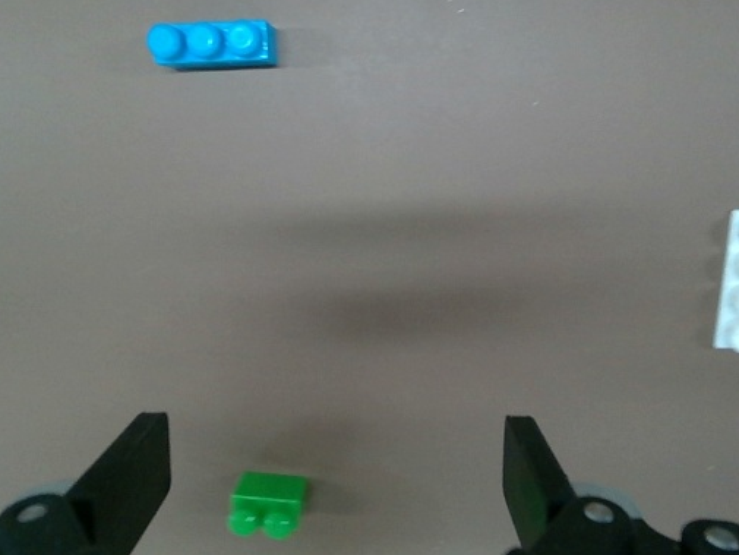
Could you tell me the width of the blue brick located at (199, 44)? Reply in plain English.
It's about 39 mm across.

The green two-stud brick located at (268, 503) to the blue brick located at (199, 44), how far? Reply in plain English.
The distance is about 406 mm.

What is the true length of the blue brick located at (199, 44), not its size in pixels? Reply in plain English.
Around 99 mm, longest side.

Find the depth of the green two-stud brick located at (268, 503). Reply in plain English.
517 mm.

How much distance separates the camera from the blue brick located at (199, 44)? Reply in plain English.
The camera is 440 mm from the blue brick located at (199, 44).

